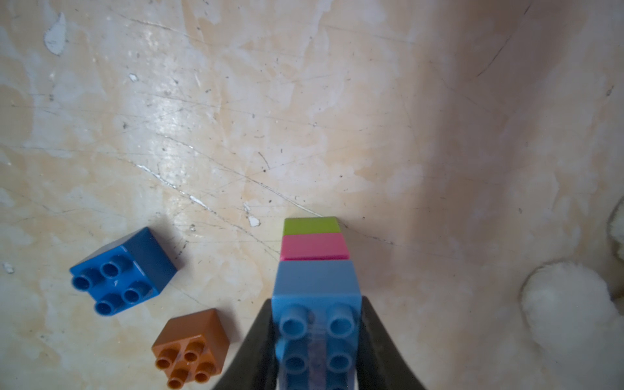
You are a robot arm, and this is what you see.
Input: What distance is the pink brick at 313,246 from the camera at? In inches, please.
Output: Estimated at 4.1 in.
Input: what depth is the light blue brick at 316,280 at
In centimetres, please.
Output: Roughly 8.1 cm.
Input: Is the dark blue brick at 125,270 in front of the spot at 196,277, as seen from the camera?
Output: Yes.
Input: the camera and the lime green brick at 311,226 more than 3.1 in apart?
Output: Yes.
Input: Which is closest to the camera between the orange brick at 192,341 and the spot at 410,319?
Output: It looks like the orange brick at 192,341 is nearer.
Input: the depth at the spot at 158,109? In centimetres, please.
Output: 11.1 cm from the camera.
